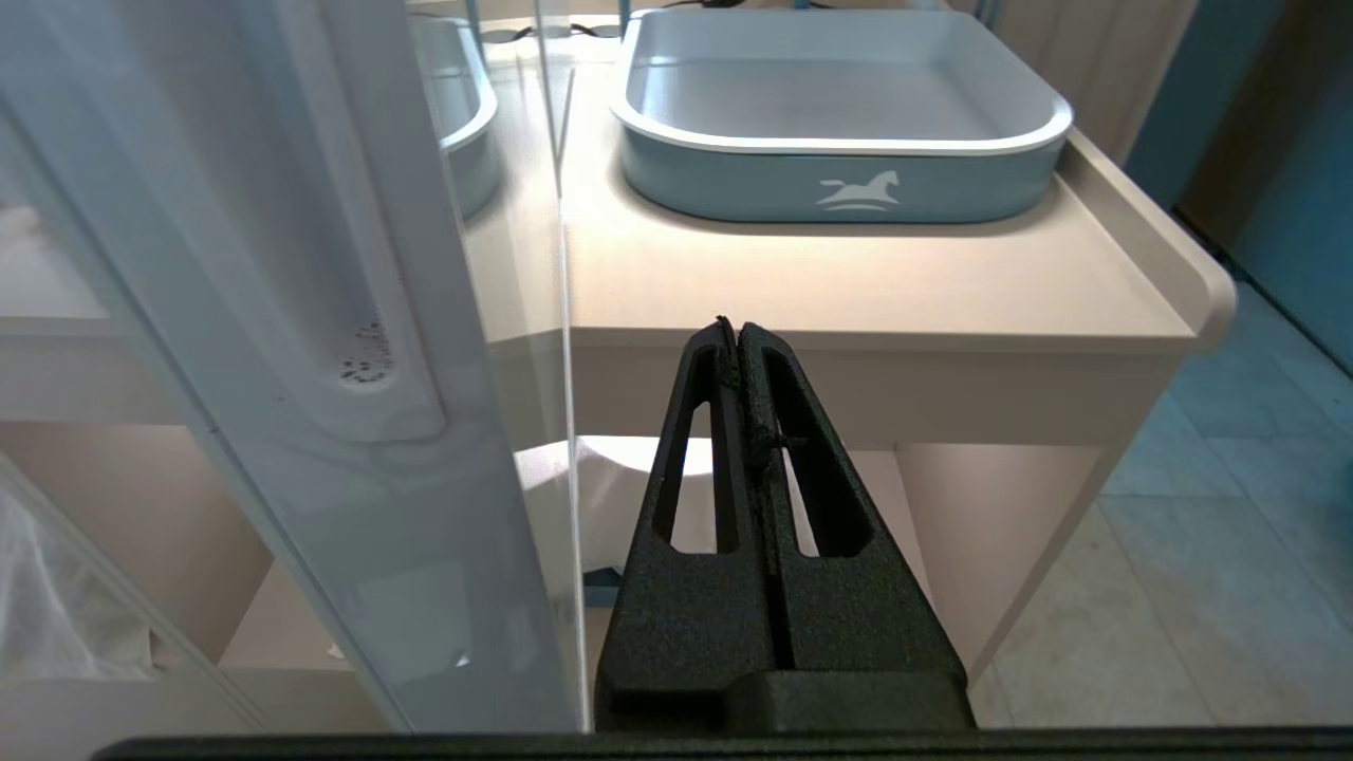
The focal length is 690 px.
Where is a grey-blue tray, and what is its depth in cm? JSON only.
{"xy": [835, 106], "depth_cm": 65.5}
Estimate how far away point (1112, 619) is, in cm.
125.3
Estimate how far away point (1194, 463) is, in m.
1.52
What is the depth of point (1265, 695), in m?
1.17
